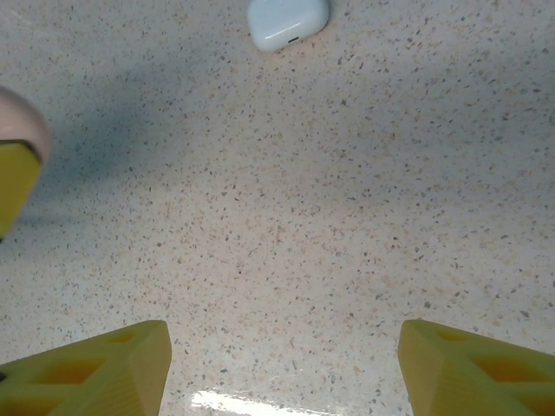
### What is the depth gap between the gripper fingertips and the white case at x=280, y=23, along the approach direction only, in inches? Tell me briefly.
8.1 inches or so.

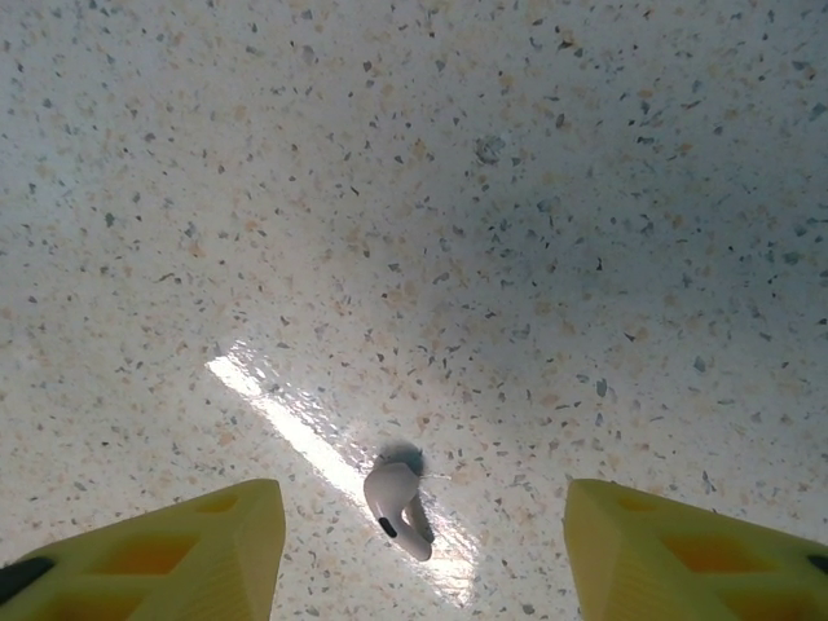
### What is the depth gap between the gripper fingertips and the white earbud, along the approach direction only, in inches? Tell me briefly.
1.6 inches or so.

